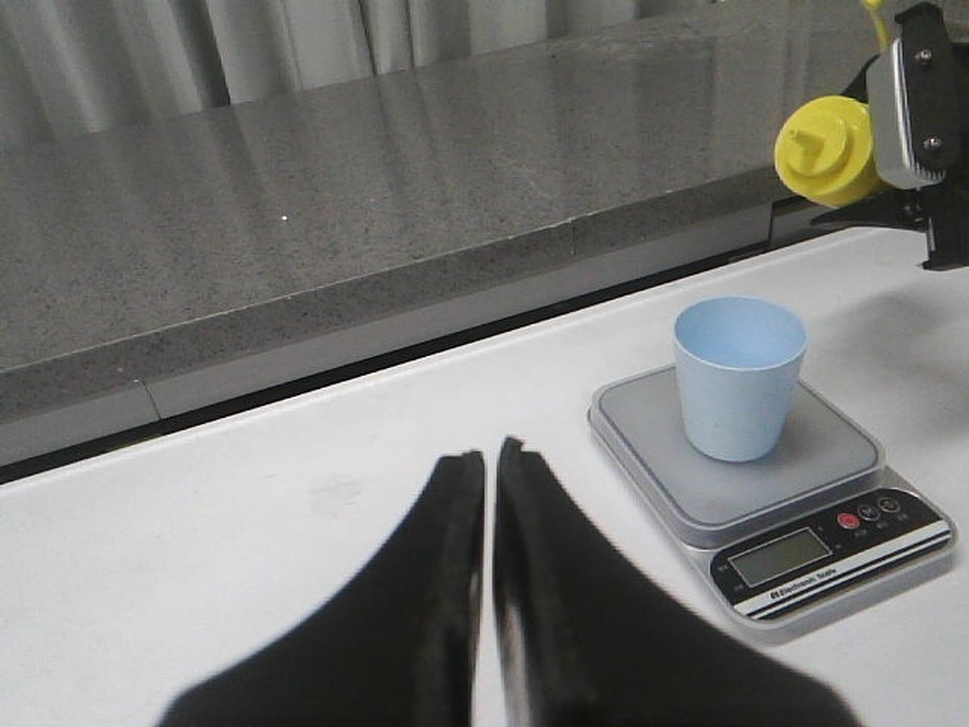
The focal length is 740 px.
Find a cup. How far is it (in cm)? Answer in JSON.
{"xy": [742, 344], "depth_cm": 47.0}
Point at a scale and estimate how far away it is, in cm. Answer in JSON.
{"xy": [806, 533], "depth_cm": 43.3}
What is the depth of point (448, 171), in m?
0.766
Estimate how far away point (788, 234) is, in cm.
75.1
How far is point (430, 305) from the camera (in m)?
0.643
